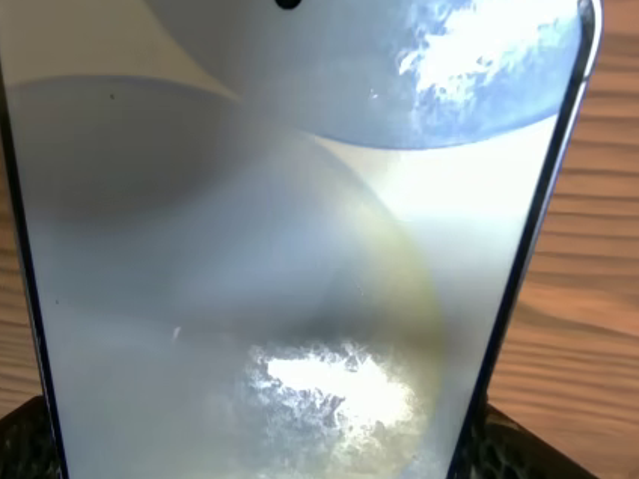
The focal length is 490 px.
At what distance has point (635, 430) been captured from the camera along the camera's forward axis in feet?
0.675

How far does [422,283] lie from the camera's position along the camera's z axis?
0.075 meters

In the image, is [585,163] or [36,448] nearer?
[36,448]

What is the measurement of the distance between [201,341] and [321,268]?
0.022 metres

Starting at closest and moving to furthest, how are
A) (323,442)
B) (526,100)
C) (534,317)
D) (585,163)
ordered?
(526,100) → (323,442) → (585,163) → (534,317)

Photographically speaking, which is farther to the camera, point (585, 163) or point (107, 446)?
point (585, 163)

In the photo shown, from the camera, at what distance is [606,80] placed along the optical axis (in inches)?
5.30

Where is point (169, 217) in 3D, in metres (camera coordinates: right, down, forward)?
(-0.021, -0.003, 0.067)

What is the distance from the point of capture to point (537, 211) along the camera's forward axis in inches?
2.80

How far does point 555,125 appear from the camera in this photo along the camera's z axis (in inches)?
2.62

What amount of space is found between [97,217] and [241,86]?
2.7 cm

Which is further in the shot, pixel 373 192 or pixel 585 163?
pixel 585 163

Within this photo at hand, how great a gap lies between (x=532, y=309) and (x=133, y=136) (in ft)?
0.469

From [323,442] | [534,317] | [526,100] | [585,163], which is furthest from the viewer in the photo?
[534,317]

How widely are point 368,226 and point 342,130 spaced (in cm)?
1.4

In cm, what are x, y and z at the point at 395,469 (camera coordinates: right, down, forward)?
(1.3, 4.1, 8.8)

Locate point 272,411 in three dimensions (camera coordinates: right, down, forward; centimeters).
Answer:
(-0.8, 2.9, 8.2)

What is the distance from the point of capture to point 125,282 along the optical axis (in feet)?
0.231

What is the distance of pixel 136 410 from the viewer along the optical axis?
7.9cm

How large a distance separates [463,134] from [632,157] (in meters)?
0.106

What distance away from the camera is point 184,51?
0.060 m

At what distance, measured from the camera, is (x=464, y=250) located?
0.073 meters

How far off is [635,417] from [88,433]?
0.207 m
